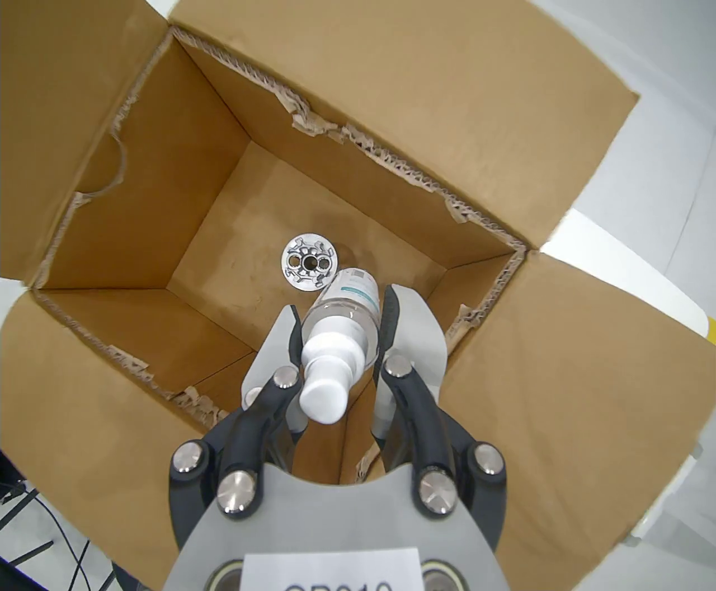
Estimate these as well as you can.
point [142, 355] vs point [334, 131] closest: Point [334, 131].
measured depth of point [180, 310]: 13 inches.
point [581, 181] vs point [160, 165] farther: Point [160, 165].
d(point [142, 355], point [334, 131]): 9 inches.
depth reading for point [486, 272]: 8 inches.
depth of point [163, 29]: 7 inches.
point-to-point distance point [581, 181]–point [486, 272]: 3 inches.
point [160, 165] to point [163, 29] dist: 4 inches.
